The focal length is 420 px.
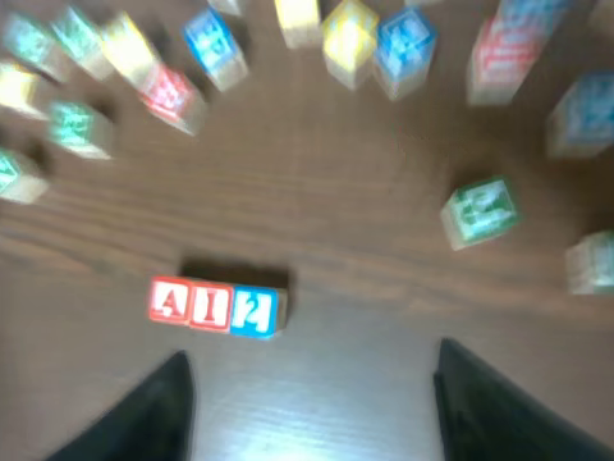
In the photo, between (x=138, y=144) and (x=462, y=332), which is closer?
(x=462, y=332)

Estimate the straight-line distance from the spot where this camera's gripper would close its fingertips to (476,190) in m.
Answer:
0.20

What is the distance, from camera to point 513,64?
26.4 centimetres

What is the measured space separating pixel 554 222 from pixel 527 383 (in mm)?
106

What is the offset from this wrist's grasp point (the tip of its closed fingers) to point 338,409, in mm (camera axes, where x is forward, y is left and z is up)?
(190, -22, -88)

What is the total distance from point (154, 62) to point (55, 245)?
174 mm

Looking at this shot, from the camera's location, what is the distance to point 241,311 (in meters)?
0.28

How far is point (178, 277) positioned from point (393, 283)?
0.16m

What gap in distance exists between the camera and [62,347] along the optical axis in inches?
13.11

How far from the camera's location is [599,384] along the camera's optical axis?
0.838ft

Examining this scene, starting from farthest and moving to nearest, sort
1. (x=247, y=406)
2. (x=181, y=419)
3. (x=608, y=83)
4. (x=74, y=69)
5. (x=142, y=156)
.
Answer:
(x=74, y=69) > (x=142, y=156) > (x=247, y=406) > (x=608, y=83) > (x=181, y=419)

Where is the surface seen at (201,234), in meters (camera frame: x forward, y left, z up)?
(0.322, 0.082, -0.004)

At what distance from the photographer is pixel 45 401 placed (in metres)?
0.33

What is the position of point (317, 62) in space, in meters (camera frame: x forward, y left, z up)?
(0.322, -0.008, 0.131)

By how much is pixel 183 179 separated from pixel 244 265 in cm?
8.7

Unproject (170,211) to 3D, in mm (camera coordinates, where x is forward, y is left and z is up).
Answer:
(330, 109, 15)

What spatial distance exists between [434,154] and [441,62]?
0.230ft

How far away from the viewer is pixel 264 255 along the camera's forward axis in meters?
0.31

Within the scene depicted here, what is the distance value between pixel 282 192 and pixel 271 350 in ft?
0.38

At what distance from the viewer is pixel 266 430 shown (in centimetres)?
29.2

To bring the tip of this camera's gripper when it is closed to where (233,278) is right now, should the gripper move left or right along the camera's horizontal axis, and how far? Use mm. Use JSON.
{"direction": "left", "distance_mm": 54}

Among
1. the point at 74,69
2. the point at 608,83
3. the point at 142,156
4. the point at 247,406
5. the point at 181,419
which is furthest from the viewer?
the point at 74,69

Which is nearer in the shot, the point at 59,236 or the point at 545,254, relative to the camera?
the point at 545,254

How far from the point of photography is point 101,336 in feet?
1.07

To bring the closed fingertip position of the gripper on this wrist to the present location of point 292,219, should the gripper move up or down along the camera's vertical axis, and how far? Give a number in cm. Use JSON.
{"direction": "up", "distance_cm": 4.2}

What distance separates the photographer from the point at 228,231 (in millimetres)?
318

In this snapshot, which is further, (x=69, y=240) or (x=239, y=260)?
(x=69, y=240)
